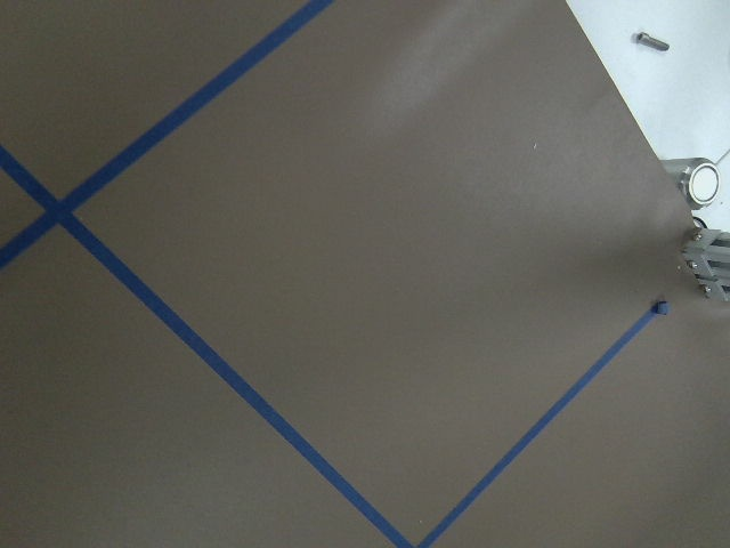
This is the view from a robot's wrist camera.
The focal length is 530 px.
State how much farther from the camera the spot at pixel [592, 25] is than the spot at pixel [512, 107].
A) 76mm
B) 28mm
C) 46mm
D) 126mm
D) 126mm
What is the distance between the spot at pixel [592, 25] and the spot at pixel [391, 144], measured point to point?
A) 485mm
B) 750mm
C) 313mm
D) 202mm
C) 313mm
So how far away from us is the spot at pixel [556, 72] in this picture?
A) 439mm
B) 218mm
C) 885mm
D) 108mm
A) 439mm
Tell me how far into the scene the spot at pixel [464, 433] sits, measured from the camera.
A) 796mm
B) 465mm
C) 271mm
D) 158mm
B) 465mm
